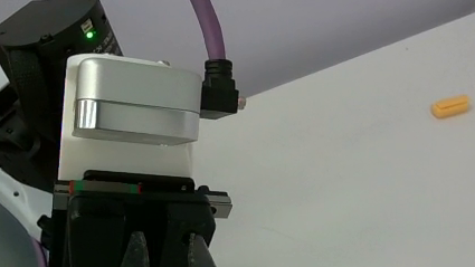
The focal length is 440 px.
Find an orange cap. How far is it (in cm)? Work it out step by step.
Pixel: (449, 105)
Edge pixels: (432, 112), (468, 102)
Size in pixels = √((468 − 432)² + (112 − 102)²) = 37 px
Real size ≈ 4.7 cm
Depth = focal length × real size ÷ size in pixels = 440 × 4.7 ÷ 37 = 55.9 cm
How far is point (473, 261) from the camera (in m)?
0.455
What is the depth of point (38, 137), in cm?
27.8
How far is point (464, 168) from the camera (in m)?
0.533
